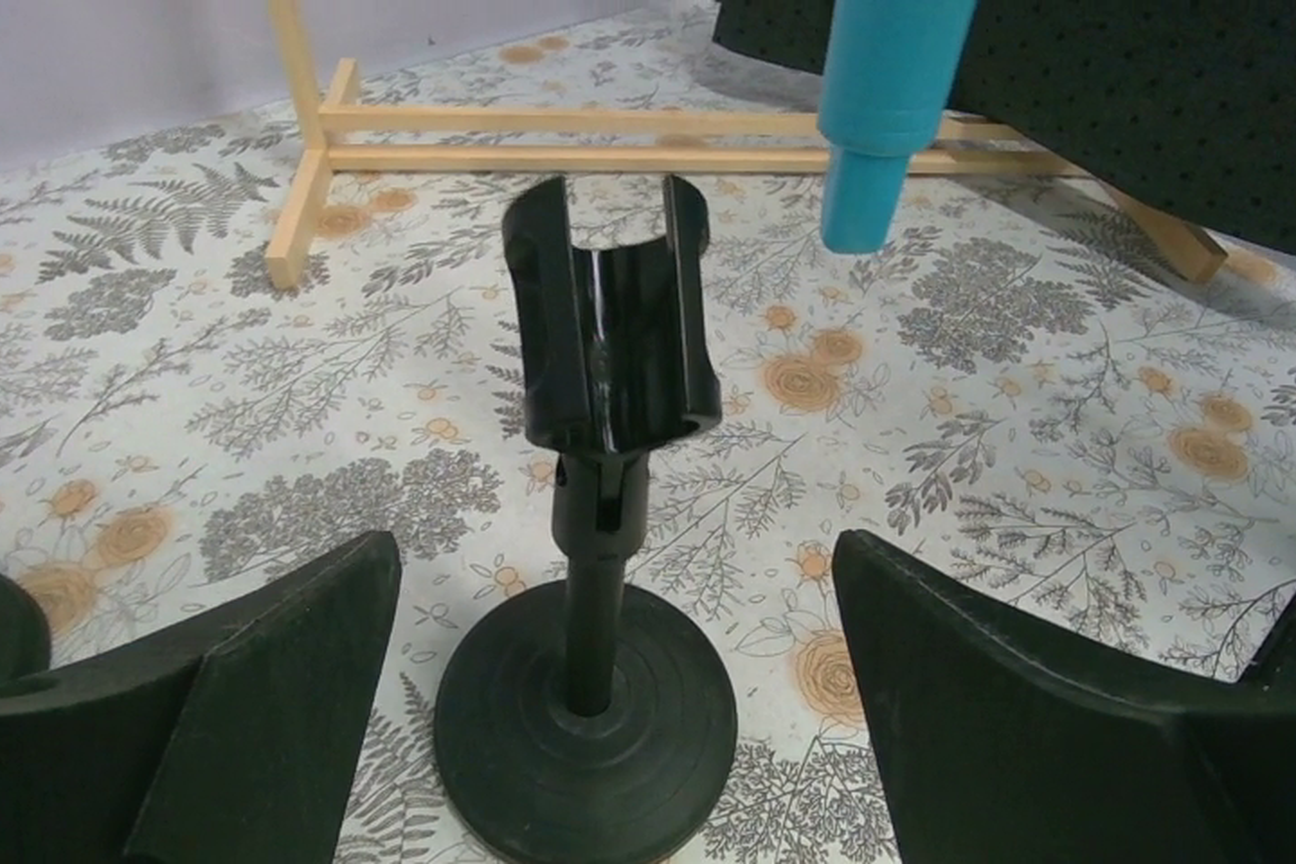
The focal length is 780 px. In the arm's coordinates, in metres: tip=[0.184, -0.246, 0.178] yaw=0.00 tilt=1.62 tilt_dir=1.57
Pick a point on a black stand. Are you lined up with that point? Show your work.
Black stand: at (582, 746)
Going straight down, the gripper lands at: (592, 800)
Error right in the picture ≈ -0.004 m
Error up in the picture ≈ 0.017 m
Picture right, in the arm's axes = (cos(yaw), sin(yaw)) = (cos(0.00), sin(0.00)) = (1.000, 0.000)
Picture up, in the arm's axes = (-sin(yaw), cos(yaw)) = (0.000, 1.000)
Move = error right * picture right + error up * picture up = -0.004 * (1.000, 0.000) + 0.017 * (0.000, 1.000) = (-0.004, 0.017) m
Target = tip + move = (0.184, -0.246) + (-0.004, 0.017) = (0.180, -0.229) m
Distance to move = sqrt((-0.004)^2 + 0.017^2) = 0.017 m
Lined up (within 0.02 m)? 0.017 < 0.02, so yes
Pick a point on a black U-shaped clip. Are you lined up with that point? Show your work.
Black U-shaped clip: at (620, 382)
Going straight down, the gripper lands at: (592, 800)
Error right in the picture ≈ -0.001 m
Error up in the picture ≈ 0.025 m
Picture right, in the arm's axes = (cos(yaw), sin(yaw)) = (cos(0.00), sin(0.00)) = (1.000, 0.000)
Picture up, in the arm's axes = (-sin(yaw), cos(yaw)) = (0.000, 1.000)
Move = error right * picture right + error up * picture up = -0.001 * (1.000, 0.000) + 0.025 * (0.000, 1.000) = (-0.001, 0.025) m
Target = tip + move = (0.184, -0.246) + (-0.001, 0.025) = (0.183, -0.221) m
Distance to move = sqrt((-0.001)^2 + 0.025^2) = 0.025 m
Lined up (within 0.02 m)? 0.025 >= 0.02, so no
